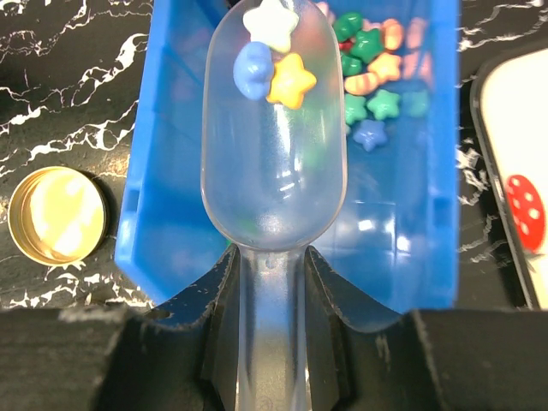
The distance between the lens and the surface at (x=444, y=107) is 14.6 centimetres.
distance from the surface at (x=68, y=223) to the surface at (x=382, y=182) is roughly 26.9 centimetres
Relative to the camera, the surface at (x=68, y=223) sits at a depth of 29.4 centimetres.
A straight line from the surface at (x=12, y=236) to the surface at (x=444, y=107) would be 33.9 centimetres long.
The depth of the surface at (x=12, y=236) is 28.5 centimetres.
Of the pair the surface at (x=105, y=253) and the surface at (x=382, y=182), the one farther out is the surface at (x=105, y=253).
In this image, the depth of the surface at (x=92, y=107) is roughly 29.6 centimetres.
